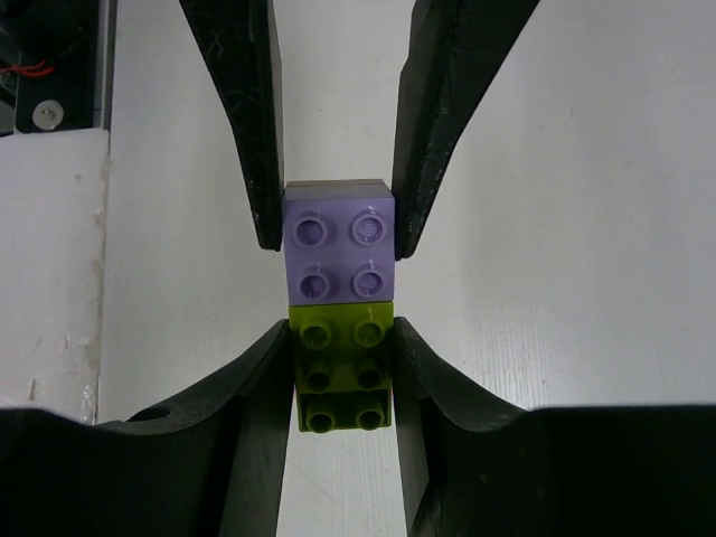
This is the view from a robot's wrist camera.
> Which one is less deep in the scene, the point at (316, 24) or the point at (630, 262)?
The point at (630, 262)
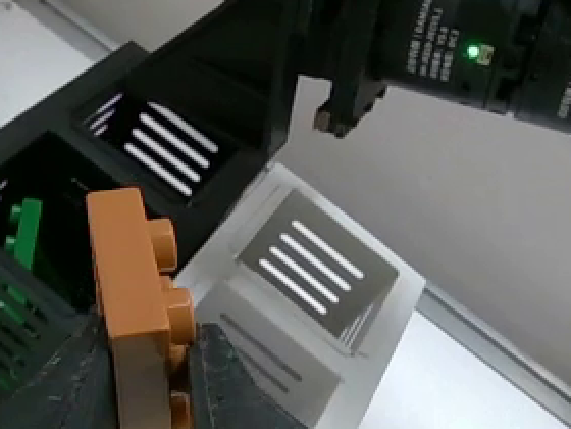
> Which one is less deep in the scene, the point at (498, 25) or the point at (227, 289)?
The point at (498, 25)
